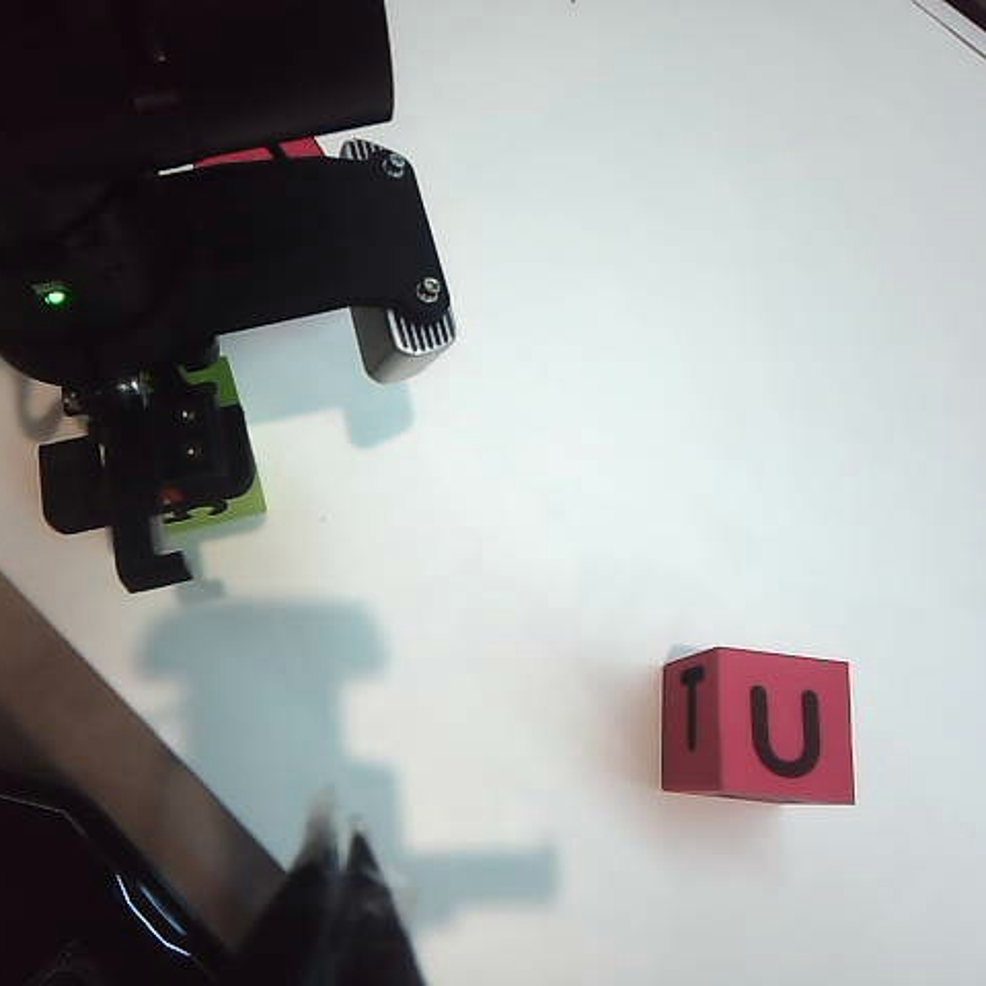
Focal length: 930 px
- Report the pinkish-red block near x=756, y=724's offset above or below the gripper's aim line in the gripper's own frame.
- 16.3 centimeters down
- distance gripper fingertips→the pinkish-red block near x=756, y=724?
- roughly 27.2 centimeters
